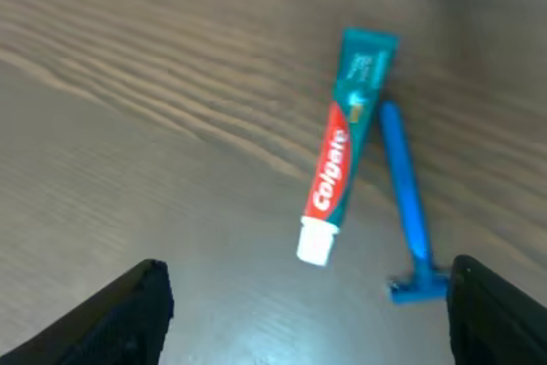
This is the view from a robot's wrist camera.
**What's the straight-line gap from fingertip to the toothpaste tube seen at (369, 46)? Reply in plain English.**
20.0 cm away.

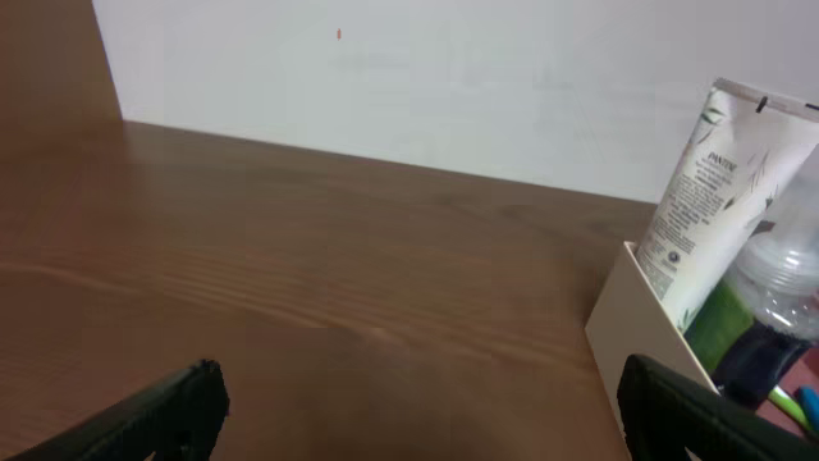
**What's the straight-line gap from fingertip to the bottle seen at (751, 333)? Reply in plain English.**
25.9 cm away.

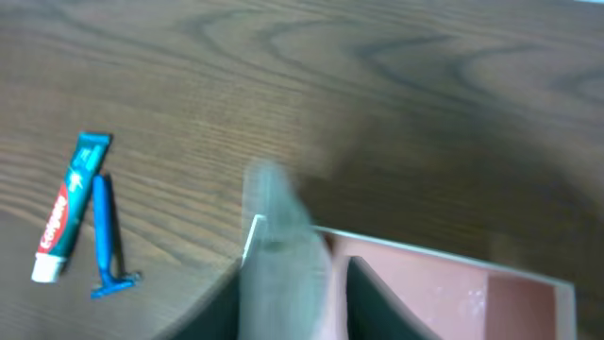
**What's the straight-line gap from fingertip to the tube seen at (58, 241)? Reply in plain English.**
29.0 cm away.

